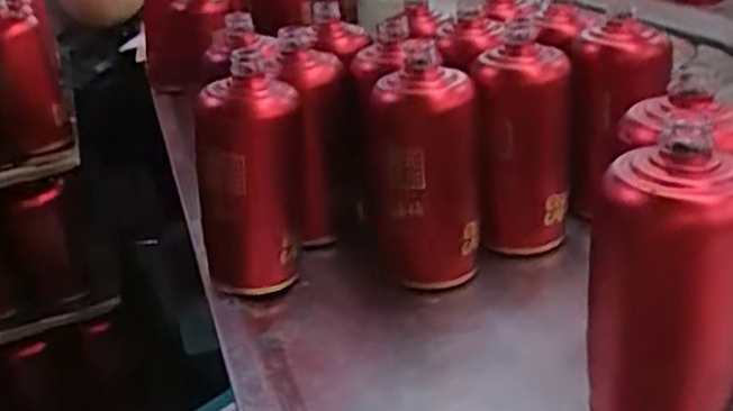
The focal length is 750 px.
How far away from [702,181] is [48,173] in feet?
2.50

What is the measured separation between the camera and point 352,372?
539 mm

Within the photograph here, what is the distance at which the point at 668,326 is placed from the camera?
0.40 meters

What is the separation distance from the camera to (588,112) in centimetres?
63.9

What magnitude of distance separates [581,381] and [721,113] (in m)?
0.19

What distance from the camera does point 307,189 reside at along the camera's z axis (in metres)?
0.65

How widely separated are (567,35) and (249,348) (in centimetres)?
43.8

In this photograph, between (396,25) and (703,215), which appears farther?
(396,25)

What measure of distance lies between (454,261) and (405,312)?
57 millimetres

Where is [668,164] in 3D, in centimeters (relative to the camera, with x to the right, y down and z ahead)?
(15.2, -2.1, 38.1)

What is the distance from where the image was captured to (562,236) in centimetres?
65.2

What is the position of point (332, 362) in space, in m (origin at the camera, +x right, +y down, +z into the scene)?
(-0.025, 0.115, 0.552)

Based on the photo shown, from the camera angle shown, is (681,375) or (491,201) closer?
(681,375)

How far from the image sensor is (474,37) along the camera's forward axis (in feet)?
2.40

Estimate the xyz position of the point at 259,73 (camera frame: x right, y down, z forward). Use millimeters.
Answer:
(-85, -105, 597)

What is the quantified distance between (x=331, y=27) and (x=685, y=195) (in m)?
0.50

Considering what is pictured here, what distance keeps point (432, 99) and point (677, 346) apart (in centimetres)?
25.9

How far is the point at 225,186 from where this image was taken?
0.59 metres

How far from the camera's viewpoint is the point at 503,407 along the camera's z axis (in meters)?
0.48

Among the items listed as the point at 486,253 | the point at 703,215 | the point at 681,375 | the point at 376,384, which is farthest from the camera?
the point at 486,253

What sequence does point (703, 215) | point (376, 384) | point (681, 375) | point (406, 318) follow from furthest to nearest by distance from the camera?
point (406, 318)
point (376, 384)
point (681, 375)
point (703, 215)

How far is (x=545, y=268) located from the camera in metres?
0.64

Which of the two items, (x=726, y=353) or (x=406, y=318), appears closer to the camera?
(x=726, y=353)
